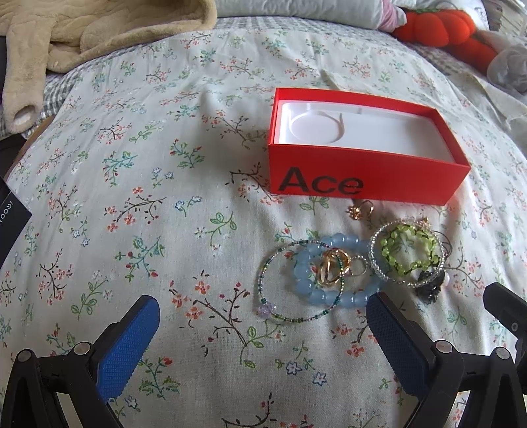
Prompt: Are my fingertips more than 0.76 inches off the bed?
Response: Yes.

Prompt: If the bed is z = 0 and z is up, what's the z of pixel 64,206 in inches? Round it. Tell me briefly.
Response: Relative to the bed, the height of pixel 64,206 is 0 inches.

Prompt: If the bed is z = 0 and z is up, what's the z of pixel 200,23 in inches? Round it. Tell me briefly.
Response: Pixel 200,23 is 3 inches above the bed.

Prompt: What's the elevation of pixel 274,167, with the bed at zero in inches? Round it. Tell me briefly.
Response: Relative to the bed, the height of pixel 274,167 is 1 inch.

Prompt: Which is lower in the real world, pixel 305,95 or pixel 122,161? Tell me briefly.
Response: Of pixel 305,95 and pixel 122,161, pixel 122,161 is lower.

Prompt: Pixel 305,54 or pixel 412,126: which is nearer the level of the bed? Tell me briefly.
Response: The one that's lower is pixel 305,54.

